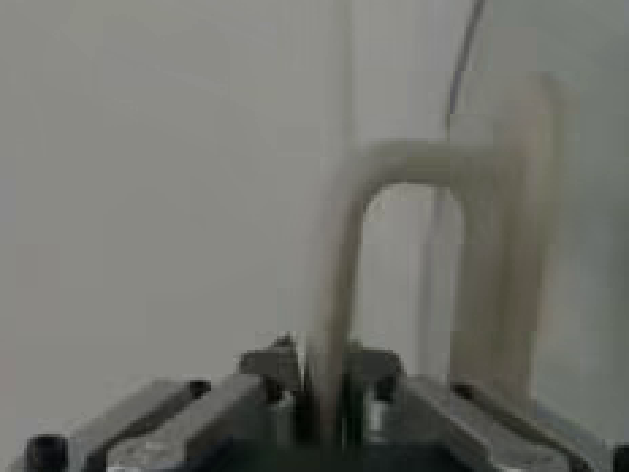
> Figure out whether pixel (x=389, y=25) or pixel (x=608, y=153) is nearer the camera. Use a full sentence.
Of the two, pixel (x=608, y=153) and pixel (x=389, y=25), the one nearest the camera is pixel (x=608, y=153).
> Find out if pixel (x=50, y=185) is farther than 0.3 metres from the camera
yes
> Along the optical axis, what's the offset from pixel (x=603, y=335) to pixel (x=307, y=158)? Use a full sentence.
Along the optical axis, pixel (x=307, y=158) lies beyond pixel (x=603, y=335) by 0.260 metres.
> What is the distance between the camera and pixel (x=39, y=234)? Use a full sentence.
Measured from the camera, pixel (x=39, y=234) is 0.531 metres away.
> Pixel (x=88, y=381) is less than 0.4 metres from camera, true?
no
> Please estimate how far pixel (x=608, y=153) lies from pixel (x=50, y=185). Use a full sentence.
Pixel (x=608, y=153) and pixel (x=50, y=185) are 0.363 metres apart.
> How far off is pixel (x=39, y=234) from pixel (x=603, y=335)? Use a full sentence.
Going straight from pixel (x=603, y=335) to pixel (x=39, y=234) covers 0.355 metres.
